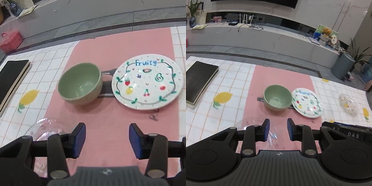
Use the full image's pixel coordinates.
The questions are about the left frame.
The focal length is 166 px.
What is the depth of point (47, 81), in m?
0.443
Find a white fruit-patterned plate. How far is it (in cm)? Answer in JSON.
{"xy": [147, 81], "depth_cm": 32.7}
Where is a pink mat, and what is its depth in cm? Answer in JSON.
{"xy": [123, 44], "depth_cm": 43.8}
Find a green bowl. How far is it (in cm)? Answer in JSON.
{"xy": [80, 86], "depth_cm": 36.7}
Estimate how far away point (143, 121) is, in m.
0.286
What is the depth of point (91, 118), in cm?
32.4
